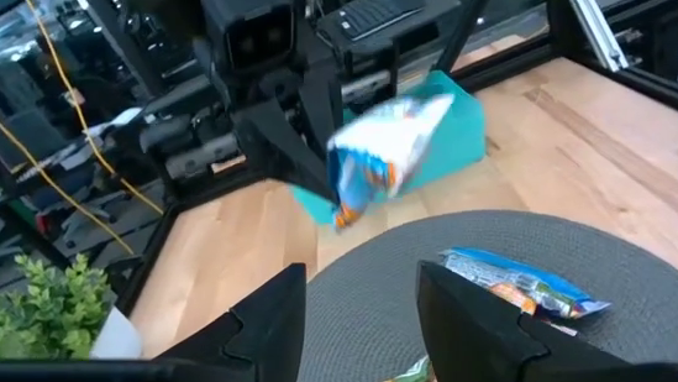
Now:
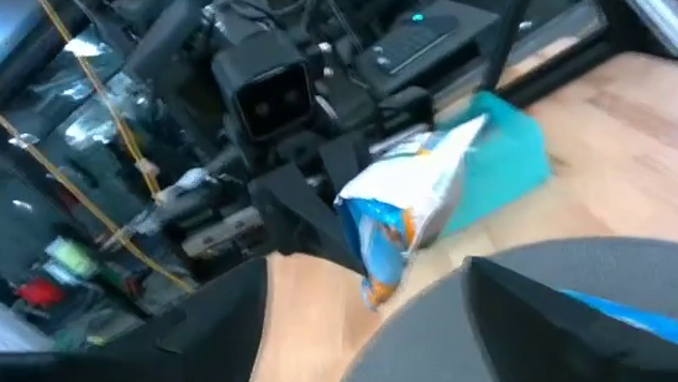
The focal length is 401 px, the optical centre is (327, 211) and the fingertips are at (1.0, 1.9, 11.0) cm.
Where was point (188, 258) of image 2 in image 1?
[169, 180]
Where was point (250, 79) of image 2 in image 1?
[240, 14]
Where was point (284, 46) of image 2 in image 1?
out of view
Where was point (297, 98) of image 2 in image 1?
[280, 36]
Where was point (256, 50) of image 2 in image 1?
out of view
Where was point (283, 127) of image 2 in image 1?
[264, 63]
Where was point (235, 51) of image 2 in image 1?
out of view
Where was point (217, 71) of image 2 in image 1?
[208, 3]
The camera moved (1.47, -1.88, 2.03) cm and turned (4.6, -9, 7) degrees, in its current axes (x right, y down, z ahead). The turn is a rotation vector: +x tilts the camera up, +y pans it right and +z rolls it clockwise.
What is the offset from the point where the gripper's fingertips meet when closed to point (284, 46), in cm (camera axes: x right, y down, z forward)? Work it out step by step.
In image 1: out of view, so can't triangulate
Depth ≈ 22.4 cm
Right of the camera = (x − centre x) × depth ÷ focal length = (284 − 327) × 22.4 ÷ 401 = -2.4 cm
Down from the camera = (y − centre y) × depth ÷ focal length = (46 − 211) × 22.4 ÷ 401 = -9.2 cm
From the fingertips = (right, down, depth) − fingertips = (-2.4, -9.2, 22.4) − (1.0, 1.9, 11.0) = (-3.4, -11.1, 11.4) cm
Would closing now pinch that exact spot? no
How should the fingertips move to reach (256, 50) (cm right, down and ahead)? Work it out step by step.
In image 1: out of view, so can't triangulate
Depth ≈ 22.5 cm
Right of the camera = (x − centre x) × depth ÷ focal length = (256 − 327) × 22.5 ÷ 401 = -4.0 cm
Down from the camera = (y − centre y) × depth ÷ focal length = (50 − 211) × 22.5 ÷ 401 = -9.0 cm
From the fingertips = (right, down, depth) − fingertips = (-4.0, -9.0, 22.5) − (1.0, 1.9, 11.0) = (-5.0, -10.9, 11.5) cm
Would closing now pinch that exact spot? no
